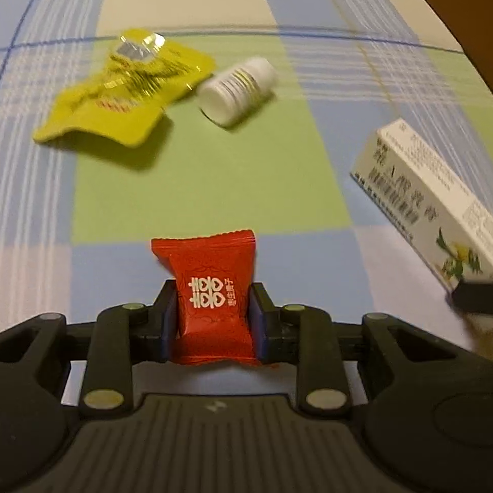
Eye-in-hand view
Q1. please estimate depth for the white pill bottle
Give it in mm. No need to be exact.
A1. 208 mm.

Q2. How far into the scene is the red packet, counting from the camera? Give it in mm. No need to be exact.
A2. 148 mm.

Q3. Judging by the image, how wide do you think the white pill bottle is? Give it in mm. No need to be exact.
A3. 28 mm.

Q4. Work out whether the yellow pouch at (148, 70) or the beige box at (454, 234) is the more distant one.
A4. The yellow pouch.

